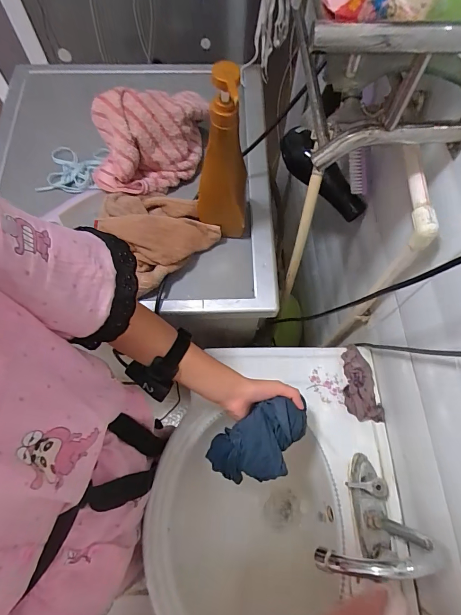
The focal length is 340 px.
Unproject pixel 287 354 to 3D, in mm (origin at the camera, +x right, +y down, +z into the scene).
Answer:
(117, 96, 704)

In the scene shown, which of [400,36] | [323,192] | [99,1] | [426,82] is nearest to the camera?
[400,36]

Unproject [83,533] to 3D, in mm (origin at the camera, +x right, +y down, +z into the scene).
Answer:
(-164, 252, 386)

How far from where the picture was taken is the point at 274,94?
3.918 ft

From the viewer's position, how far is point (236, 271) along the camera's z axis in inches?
24.95

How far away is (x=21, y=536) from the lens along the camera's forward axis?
29.5cm

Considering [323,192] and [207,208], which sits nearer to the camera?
[207,208]

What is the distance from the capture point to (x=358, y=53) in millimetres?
322

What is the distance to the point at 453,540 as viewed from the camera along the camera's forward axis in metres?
0.546

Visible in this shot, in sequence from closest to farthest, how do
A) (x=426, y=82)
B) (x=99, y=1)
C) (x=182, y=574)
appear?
(x=426, y=82), (x=182, y=574), (x=99, y=1)

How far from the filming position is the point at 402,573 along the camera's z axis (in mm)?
365

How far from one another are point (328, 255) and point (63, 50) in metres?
0.994

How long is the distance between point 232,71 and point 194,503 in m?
0.666

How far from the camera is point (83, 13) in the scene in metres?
0.950

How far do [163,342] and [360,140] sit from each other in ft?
1.142

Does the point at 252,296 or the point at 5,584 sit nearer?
the point at 5,584

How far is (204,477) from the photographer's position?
25.52 inches

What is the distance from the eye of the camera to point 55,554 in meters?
0.362

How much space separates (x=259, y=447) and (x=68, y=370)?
294 millimetres

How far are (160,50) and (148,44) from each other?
0.124 ft

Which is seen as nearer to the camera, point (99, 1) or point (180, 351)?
point (180, 351)

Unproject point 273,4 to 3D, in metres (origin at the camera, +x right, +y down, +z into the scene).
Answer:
(0.097, -0.683, 0.772)

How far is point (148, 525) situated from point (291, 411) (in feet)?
1.037
